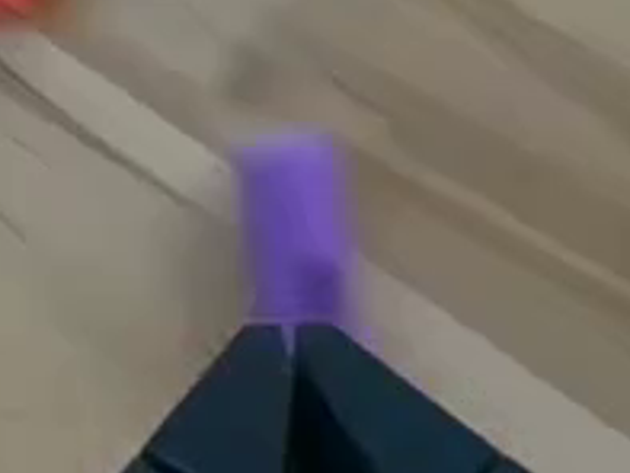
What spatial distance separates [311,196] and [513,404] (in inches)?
2.08

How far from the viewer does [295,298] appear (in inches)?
7.46

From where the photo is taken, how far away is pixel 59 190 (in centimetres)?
19.8

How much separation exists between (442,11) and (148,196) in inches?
2.55

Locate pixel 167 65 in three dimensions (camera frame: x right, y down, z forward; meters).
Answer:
(-0.028, -0.033, 0.195)

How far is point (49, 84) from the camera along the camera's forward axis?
0.196m

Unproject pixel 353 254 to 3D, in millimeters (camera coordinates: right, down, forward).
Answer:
(6, 3, 195)

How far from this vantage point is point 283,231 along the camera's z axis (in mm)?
188

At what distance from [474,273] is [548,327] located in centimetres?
1.6

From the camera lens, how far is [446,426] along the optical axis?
0.082 m

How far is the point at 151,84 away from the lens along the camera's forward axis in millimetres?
195

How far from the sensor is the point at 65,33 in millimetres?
195

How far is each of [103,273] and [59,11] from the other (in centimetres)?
5.2

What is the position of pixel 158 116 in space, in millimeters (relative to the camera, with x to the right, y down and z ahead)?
(-30, -23, 196)

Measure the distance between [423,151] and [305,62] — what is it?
0.027m

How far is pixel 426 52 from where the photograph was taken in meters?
0.191

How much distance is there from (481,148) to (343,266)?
0.033 meters

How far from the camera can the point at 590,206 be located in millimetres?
192
